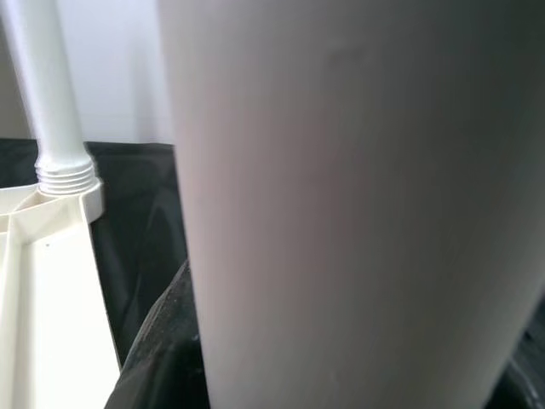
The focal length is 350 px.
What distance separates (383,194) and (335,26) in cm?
2.5

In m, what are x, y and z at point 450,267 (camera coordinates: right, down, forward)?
(0.029, 0.011, 0.056)

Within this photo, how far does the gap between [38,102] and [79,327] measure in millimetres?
244

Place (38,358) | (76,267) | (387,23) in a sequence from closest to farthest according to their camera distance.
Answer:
(387,23) < (38,358) < (76,267)

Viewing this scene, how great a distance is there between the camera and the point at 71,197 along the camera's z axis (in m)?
0.395

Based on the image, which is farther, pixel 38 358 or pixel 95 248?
pixel 95 248

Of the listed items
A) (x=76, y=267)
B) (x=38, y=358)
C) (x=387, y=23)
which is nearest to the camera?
(x=387, y=23)

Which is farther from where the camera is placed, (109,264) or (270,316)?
(109,264)

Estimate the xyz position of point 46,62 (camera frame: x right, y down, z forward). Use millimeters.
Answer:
(-232, -141, 352)

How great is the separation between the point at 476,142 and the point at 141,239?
1.280 feet

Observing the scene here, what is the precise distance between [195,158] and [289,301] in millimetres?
30

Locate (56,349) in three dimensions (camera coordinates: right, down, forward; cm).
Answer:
(-15.4, 10.6, 24.4)

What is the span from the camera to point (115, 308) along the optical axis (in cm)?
28.3

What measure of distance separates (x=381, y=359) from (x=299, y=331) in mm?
16

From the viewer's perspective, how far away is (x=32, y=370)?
8.99 inches

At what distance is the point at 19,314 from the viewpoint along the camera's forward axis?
0.892 ft

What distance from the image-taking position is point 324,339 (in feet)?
0.198

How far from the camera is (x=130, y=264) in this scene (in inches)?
13.54

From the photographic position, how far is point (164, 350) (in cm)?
6.2

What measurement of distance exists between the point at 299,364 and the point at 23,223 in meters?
0.404

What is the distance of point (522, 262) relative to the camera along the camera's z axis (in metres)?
0.061

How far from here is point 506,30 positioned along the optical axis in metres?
0.046

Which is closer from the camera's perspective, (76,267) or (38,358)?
(38,358)
